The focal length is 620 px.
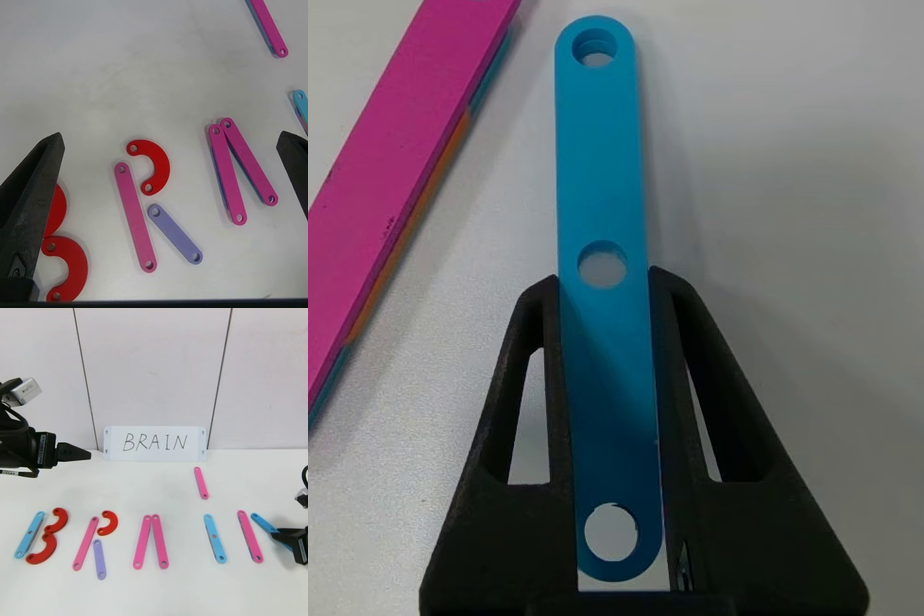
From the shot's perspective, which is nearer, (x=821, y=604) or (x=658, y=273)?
(x=821, y=604)

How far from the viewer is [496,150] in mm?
143

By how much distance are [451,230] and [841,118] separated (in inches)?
3.61

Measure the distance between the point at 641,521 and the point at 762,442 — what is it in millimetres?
34

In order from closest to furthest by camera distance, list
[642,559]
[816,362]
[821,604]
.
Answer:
[821,604], [642,559], [816,362]

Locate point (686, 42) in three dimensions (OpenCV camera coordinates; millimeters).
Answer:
(16, -62, 147)

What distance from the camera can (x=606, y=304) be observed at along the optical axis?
12.2cm

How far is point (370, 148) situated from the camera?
0.130 metres

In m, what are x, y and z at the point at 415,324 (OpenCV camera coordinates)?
(-0.046, 0.004, 0.136)

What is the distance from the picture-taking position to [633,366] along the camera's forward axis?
0.120m

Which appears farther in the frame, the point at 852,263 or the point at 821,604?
the point at 852,263

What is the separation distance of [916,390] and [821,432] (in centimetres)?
2.2

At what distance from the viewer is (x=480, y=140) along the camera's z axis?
0.143 meters

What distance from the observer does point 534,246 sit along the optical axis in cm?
13.9

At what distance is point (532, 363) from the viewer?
135 millimetres

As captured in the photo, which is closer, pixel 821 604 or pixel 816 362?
pixel 821 604

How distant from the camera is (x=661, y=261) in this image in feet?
0.455

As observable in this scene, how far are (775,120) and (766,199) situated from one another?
0.062 ft

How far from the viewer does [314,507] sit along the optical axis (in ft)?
0.423

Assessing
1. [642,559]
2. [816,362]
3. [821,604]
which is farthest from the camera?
[816,362]

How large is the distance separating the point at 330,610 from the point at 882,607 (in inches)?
4.51

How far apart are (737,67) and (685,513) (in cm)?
10.5

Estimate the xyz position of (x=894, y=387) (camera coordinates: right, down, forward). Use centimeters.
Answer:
(5.8, 1.7, 13.5)
